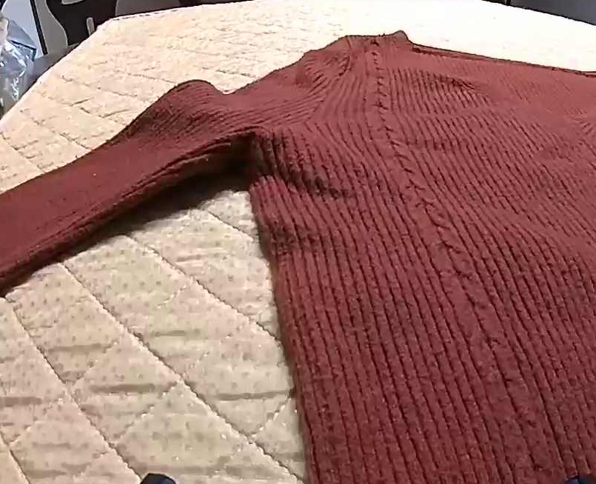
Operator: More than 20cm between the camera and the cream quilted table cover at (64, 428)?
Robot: No.
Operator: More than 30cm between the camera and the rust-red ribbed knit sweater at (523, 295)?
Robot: No.
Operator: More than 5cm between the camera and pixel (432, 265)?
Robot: Yes.
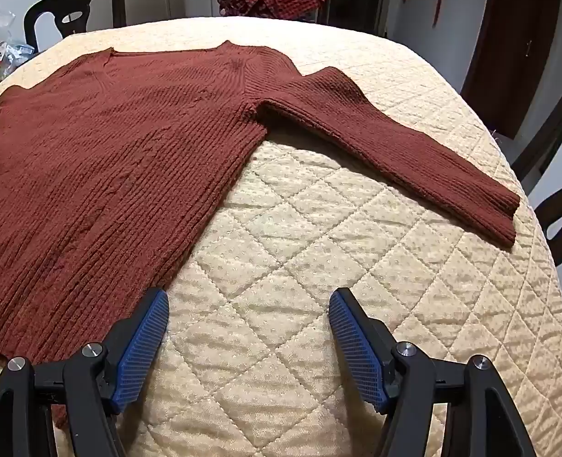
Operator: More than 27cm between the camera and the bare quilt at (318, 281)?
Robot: No.
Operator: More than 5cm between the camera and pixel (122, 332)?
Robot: Yes.
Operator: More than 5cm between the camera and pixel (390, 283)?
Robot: Yes.
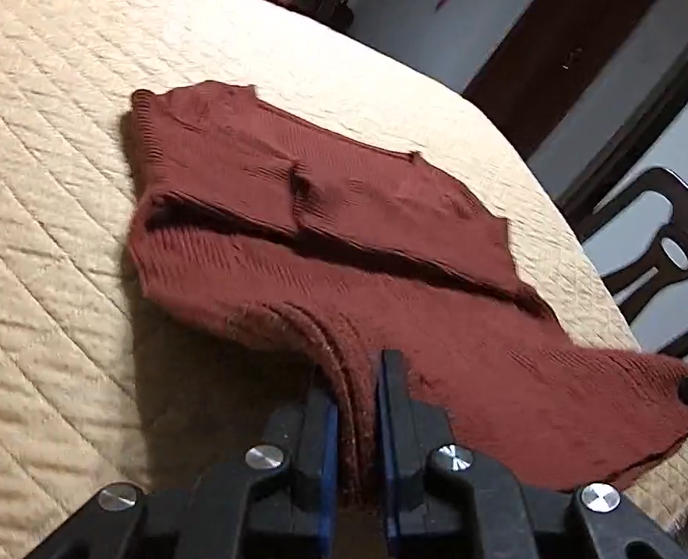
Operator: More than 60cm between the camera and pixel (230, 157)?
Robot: No.
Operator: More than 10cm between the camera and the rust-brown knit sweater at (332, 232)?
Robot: Yes.
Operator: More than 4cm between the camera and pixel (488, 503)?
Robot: Yes.
